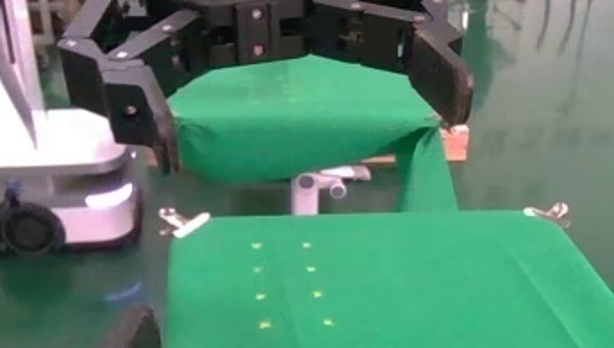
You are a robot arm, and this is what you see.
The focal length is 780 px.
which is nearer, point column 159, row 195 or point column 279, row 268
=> point column 279, row 268
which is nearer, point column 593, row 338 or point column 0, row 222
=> point column 593, row 338
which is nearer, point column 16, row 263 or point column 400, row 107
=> point column 400, row 107
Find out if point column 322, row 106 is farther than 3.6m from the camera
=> No
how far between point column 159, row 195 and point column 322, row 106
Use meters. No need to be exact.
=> 0.8
